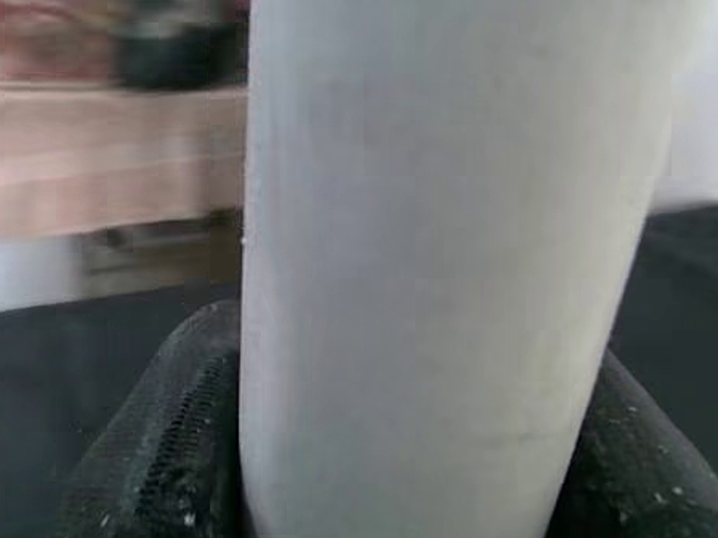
> distance from the leg located at <441, 191> to the spot at pixel <262, 140>? Measure in inches.
Roughly 0.7 inches in a straight line.
> distance from the spot at pixel <7, 423> to the spot at pixel <26, 66>? Measure in inches.
Roughly 27.0 inches in a straight line.
> distance from the spot at pixel <151, 183> to the spot at pixel <93, 82>? Measure in inches.
Roughly 6.4 inches in a straight line.
> distance from the spot at pixel <588, 221> to the spot at pixel <491, 10>? Measure in inches.
Roughly 0.7 inches in a straight line.
> Is the leg located at <441, 191> more in the foreground than the spot at pixel <26, 66>? Write 1 for yes and 0 for no.
1
> How much further away from here is the spot at pixel <93, 82> than the spot at pixel <491, 10>? Measure in inches.
32.3 inches.
